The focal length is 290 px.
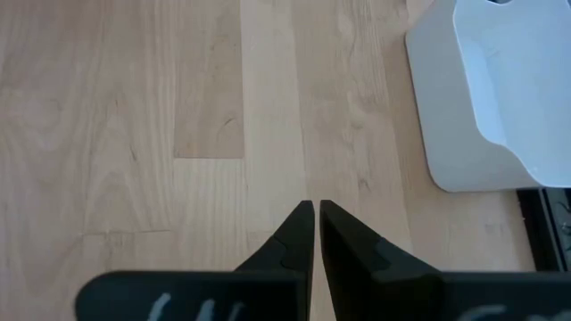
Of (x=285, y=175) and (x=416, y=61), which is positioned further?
(x=416, y=61)

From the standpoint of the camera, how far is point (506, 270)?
282mm

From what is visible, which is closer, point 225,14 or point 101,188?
point 101,188

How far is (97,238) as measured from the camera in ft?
0.52

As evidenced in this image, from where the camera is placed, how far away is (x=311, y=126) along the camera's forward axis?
0.23m

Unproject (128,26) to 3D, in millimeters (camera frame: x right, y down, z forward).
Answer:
(-106, -92, 193)

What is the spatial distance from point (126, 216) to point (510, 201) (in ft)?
1.16

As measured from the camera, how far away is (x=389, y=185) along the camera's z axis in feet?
0.80

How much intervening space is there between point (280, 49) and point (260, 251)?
0.666ft

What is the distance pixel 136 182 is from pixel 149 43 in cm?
9.6

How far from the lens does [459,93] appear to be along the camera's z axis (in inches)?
9.26

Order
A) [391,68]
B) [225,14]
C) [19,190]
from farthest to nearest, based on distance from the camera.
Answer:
[391,68] → [225,14] → [19,190]

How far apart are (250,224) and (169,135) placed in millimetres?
79

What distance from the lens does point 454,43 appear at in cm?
23.9

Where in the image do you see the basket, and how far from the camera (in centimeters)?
(500, 98), 31.9 centimeters

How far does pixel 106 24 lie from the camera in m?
0.19

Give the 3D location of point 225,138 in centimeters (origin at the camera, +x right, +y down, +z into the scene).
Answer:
(-4.2, -1.7, 20.1)

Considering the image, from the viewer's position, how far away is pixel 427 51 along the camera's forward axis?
0.878ft
